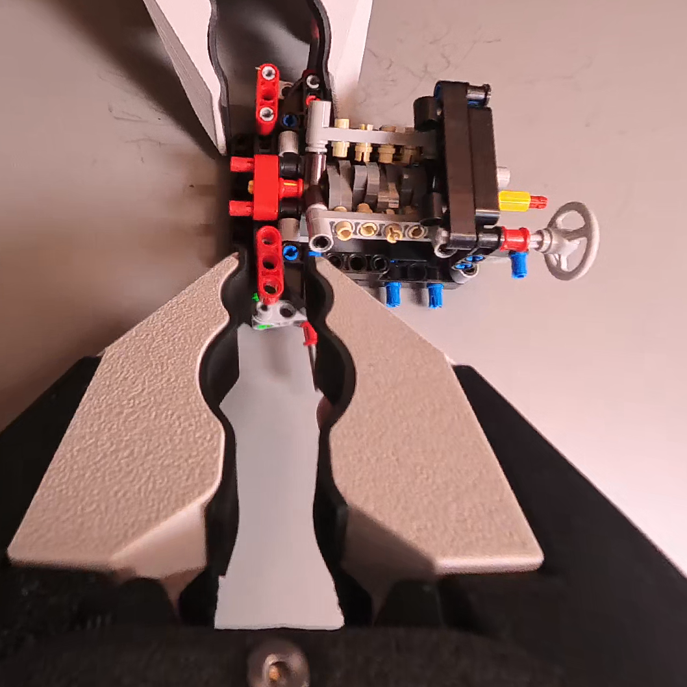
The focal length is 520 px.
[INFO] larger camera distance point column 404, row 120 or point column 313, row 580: point column 404, row 120
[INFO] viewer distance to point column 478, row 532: 7 centimetres
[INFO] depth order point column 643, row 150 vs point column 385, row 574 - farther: point column 643, row 150
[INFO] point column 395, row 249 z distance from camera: 18 centimetres
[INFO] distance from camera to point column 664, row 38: 25 centimetres
